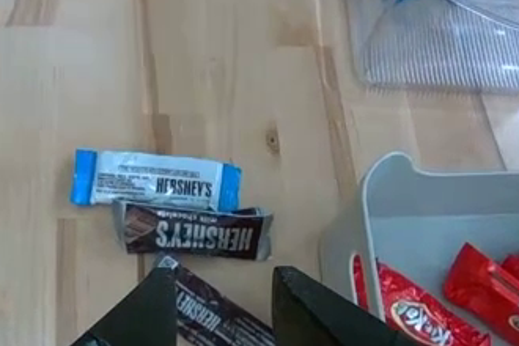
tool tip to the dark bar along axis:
128 mm
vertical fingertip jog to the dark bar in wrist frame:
93 mm down
